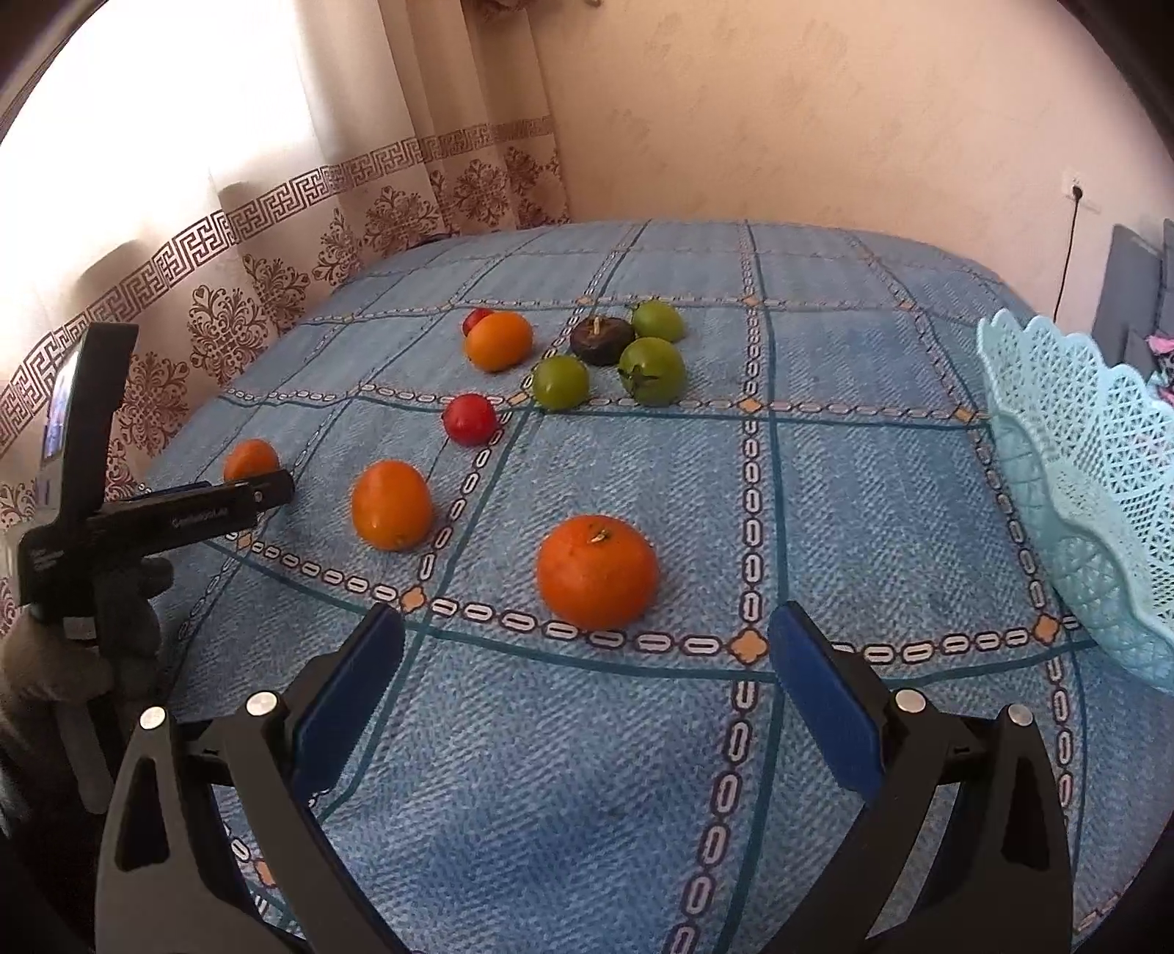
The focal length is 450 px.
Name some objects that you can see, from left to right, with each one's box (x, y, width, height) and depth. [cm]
1. orange tomato: [351, 460, 82, 91]; 16.9 cm
2. red cherry tomato: [442, 393, 57, 54]; 21.6 cm
3. orange tomato: [464, 311, 69, 62]; 26.0 cm
4. green tomato: [531, 355, 59, 56]; 22.1 cm
5. orange tomato: [536, 515, 123, 115]; 13.0 cm
6. dark brown mushroom: [570, 315, 65, 52]; 24.8 cm
7. green tomato: [618, 338, 70, 69]; 20.8 cm
8. green tomato: [632, 299, 53, 44]; 25.6 cm

